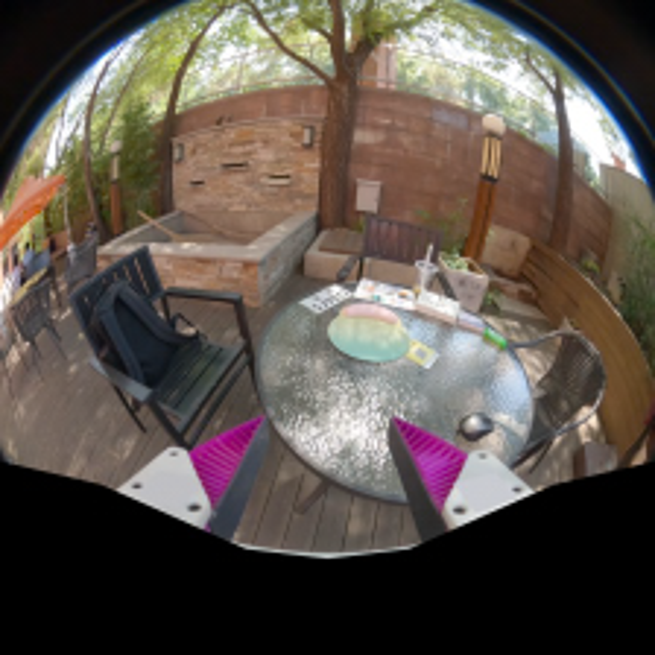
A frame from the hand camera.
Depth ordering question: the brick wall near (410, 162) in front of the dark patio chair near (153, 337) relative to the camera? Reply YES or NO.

NO

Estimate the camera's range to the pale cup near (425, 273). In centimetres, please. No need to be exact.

Looks like 88 cm.

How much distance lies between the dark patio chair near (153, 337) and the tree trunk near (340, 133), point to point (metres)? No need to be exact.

Best guess: 3.16 m.

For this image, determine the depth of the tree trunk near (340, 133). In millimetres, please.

Approximately 2567 mm.

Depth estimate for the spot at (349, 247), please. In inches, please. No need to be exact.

Estimated at 108 in.

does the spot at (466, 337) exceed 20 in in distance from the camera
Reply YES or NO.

YES

